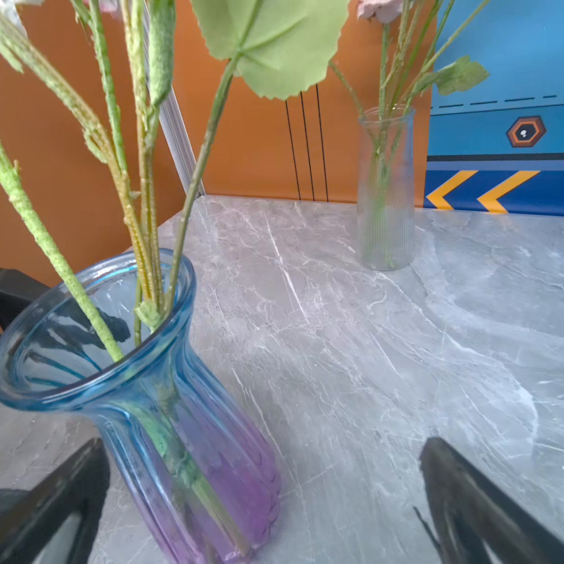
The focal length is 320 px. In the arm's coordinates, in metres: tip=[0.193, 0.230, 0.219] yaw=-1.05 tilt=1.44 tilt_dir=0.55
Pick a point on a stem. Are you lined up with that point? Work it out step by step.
Stem: at (232, 63)
Spot straight below the gripper: below the picture
Offset right in the picture ≈ 0.009 m
Offset up in the picture ≈ 0.117 m
Picture right, in the arm's axes = (cos(yaw), sin(yaw)) = (cos(-1.05), sin(-1.05)) = (0.498, -0.867)
Picture up, in the arm's axes = (-sin(yaw), cos(yaw)) = (0.867, 0.498)
Move = offset right * picture right + offset up * picture up = 0.009 * (0.498, -0.867) + 0.117 * (0.867, 0.498) = (0.106, 0.050) m
Target = tip + move = (0.193, 0.230) + (0.106, 0.050) = (0.299, 0.280) m
Length of the move = sqrt(0.106^2 + 0.050^2) = 0.117 m
Lined up (within 0.02 m)? 0.117 >= 0.02, so no
